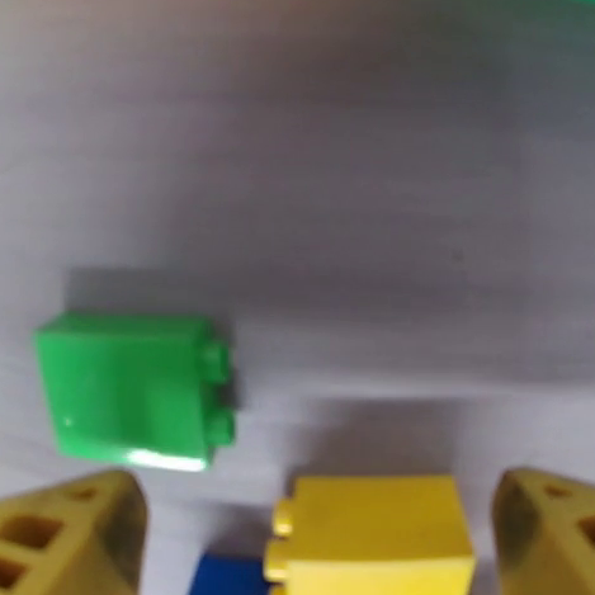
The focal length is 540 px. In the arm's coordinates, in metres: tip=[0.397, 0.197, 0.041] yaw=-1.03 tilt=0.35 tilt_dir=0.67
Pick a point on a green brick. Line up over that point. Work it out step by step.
Green brick: at (133, 390)
Spot straight below the gripper: (341, 431)
Offset right in the image ≈ -0.042 m
Offset up in the image ≈ 0.015 m
Image right, in the arm's axes = (cos(yaw), sin(yaw)) = (cos(-1.03), sin(-1.03)) = (0.515, -0.857)
Image up, in the arm's axes = (-sin(yaw), cos(yaw)) = (0.857, 0.515)
Move = offset right × image right + offset up × image up = -0.042 × (0.515, -0.857) + 0.015 × (0.857, 0.515) = (-0.009, 0.044) m
New position = tip + move = (0.397, 0.197) + (-0.009, 0.044) = (0.388, 0.241) m
Length of the move = √((-0.009)² + 0.044²) = 0.045 m
Lined up already (within 0.02 m)? 0.045 ≥ 0.02, so no
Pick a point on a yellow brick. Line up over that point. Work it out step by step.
Yellow brick: at (368, 541)
Spot straight below the gripper: (341, 431)
Offset right in the image ≈ 0.007 m
Offset up in the image ≈ -0.014 m
Image right, in the arm's axes = (cos(yaw), sin(yaw)) = (cos(-1.03), sin(-1.03)) = (0.515, -0.857)
Image up, in the arm's axes = (-sin(yaw), cos(yaw)) = (0.857, 0.515)
Move = offset right × image right + offset up × image up = 0.007 × (0.515, -0.857) + (-0.014) × (0.857, 0.515) = (-0.008, -0.013) m
New position = tip + move = (0.397, 0.197) + (-0.008, -0.013) = (0.389, 0.184) m
Length of the move = √((-0.008)² + (-0.013)²) = 0.015 m
Lined up already (within 0.02 m)? 0.015 < 0.02, so yes
